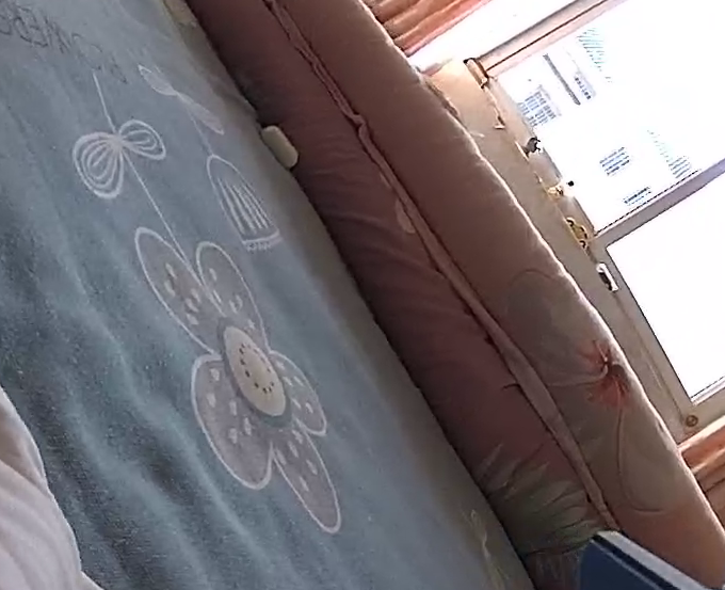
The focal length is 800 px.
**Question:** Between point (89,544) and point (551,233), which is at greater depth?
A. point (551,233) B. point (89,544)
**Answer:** A

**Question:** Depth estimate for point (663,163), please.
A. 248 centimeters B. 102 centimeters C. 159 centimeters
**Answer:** A

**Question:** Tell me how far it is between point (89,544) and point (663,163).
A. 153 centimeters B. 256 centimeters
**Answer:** B

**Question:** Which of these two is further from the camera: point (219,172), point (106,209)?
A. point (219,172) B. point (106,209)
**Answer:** A

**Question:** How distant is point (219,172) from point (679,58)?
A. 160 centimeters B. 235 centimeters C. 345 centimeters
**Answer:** B

